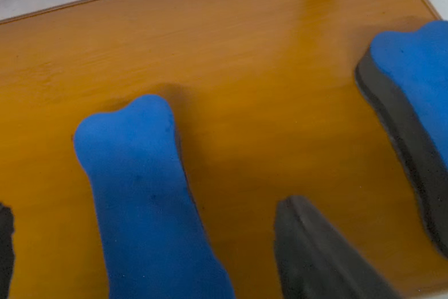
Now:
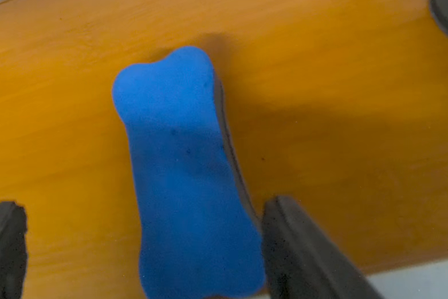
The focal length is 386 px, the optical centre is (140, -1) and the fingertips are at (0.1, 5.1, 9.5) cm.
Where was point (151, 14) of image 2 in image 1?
[109, 60]
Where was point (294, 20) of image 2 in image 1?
[240, 77]
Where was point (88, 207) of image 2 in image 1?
[27, 253]
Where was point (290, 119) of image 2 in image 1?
[233, 170]
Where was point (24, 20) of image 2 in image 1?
out of view
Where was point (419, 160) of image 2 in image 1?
[341, 215]
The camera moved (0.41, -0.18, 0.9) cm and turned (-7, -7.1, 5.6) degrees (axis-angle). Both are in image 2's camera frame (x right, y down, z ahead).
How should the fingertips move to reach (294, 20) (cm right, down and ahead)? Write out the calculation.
Match in image 1: (240, 77)
Lens distortion: small
Corrected for the turn = (240, 77) rotated by (7, 7.1, -5.6) degrees = (296, 18)
Parallax in x = 296 − 294 = 2 px, too small to triangulate
Estimated depth ≈ 15.3 cm
Right of the camera = (x − centre x) × depth / focal length = (294 − 140) × 15.3 / 386 = 6.1 cm
Down from the camera = (y − centre y) × depth / focal length = (20 − (-1)) × 15.3 / 386 = 0.8 cm
From the fingertips = (right, down, depth) − fingertips = (6.1, 0.8, 15.3) − (0.1, 5.1, 9.5) = (6.0, -4.3, 5.8) cm
Would the fingertips close on that exact spot? no
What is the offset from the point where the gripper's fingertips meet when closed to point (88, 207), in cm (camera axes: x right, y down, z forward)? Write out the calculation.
Match in image 1: (27, 253)
Lens distortion: small, but non-square pixels can throw off triangulation
Estimated depth ≈ 14.7 cm
Right of the camera ≈ -2.0 cm
Down from the camera ≈ 7.4 cm
From the fingertips = (right, down, depth) − fingertips = (-2.0, 7.4, 14.7) − (0.1, 5.1, 9.5) = (-2.1, 2.3, 5.2) cm
Would the fingertips close on that exact spot? no
